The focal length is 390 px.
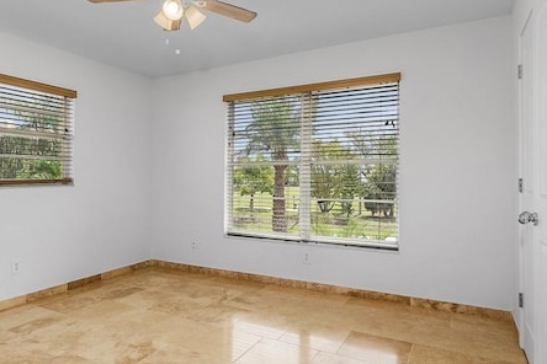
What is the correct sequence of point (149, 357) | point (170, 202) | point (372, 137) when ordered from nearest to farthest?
point (149, 357) → point (372, 137) → point (170, 202)

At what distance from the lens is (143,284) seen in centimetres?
430

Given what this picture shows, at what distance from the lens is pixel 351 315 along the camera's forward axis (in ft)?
11.3

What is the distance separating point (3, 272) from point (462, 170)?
427cm

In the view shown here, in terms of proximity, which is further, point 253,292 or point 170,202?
point 170,202

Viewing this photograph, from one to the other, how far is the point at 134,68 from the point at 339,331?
3753 millimetres

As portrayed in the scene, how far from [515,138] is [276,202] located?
2.35m

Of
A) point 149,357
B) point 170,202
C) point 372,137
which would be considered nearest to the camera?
point 149,357

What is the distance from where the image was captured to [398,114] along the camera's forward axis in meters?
3.84

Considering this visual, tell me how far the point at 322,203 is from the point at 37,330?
2853 millimetres

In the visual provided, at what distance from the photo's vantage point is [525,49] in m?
2.63

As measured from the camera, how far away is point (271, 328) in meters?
3.11

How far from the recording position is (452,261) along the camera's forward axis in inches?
142

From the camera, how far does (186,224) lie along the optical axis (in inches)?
194

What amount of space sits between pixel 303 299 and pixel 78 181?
108 inches

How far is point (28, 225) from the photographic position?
3658mm

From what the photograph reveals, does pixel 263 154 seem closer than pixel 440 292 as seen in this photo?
No

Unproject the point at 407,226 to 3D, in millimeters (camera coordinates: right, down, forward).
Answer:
(1254, 425, 3772)

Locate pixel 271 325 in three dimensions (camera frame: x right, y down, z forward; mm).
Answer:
(-23, 1175, 3191)

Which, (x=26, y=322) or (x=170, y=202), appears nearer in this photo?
(x=26, y=322)

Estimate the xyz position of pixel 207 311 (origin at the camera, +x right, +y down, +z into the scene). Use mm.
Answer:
(-602, 1171, 3474)

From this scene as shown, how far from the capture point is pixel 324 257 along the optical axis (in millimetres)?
4124

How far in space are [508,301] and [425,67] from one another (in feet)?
7.12
